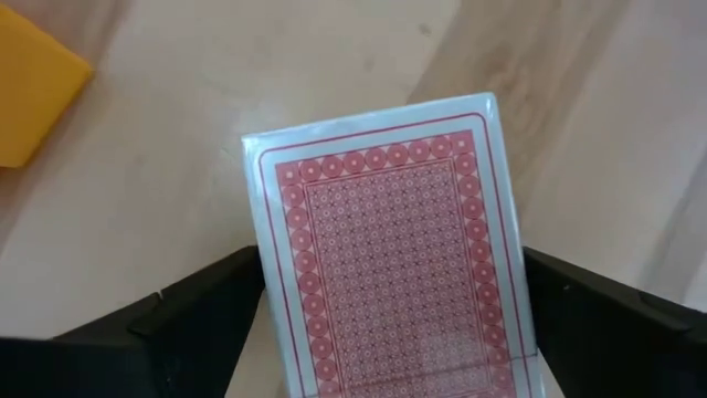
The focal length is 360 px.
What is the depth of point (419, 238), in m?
0.087
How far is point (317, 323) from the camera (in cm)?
8.8
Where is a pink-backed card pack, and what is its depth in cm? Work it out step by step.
Location: (379, 186)
Edge pixels: (267, 285), (519, 244)
Apparent size = sqrt((519 - 267)^2 + (285 - 244)^2) = 255 px
Physical size ≈ 6.3 cm
Depth = focal length * physical size / apparent size = 360 * 6.3 / 255 = 8.9 cm
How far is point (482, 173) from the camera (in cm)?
8.6
